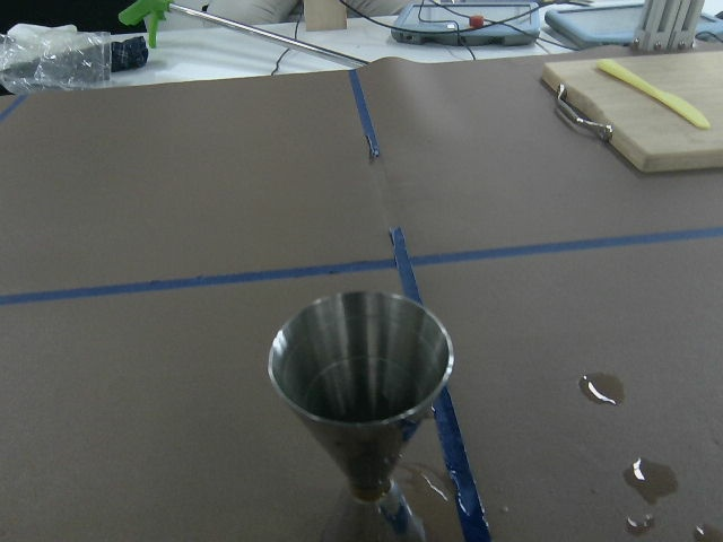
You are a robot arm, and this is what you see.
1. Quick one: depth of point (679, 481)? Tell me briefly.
From the lens, point (679, 481) is about 22.5 centimetres away.
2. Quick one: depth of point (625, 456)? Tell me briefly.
From the lens, point (625, 456) is about 23.6 centimetres away.
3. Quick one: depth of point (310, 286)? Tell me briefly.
From the lens, point (310, 286) is about 33.6 centimetres away.
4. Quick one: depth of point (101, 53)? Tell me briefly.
From the lens, point (101, 53) is about 88.4 centimetres away.
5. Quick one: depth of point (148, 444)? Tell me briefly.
From the lens, point (148, 444) is about 25.1 centimetres away.
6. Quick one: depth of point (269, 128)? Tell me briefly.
From the lens, point (269, 128) is about 52.8 centimetres away.
